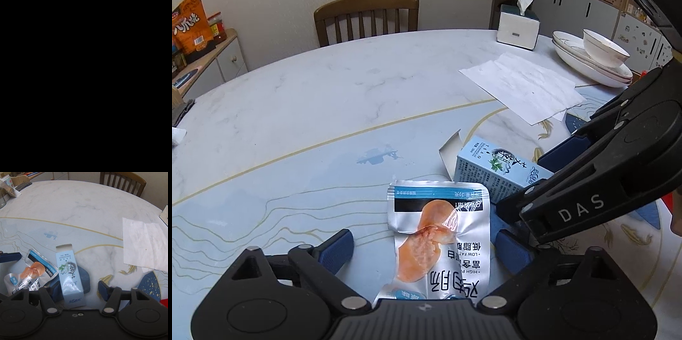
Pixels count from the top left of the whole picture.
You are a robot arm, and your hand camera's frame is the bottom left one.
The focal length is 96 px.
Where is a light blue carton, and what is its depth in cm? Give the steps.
Position in the image: (70, 275)
Endpoints: (59, 280), (80, 277)
Apparent span = sqrt((80 - 59)**2 + (280 - 277)**2) = 21 px
True span ~ 3.0 cm
Distance = focal length * true span / apparent span = 96 * 3.0 / 21 = 13.7 cm
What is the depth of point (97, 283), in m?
0.164
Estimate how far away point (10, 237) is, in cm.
20.7
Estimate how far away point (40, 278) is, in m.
0.156
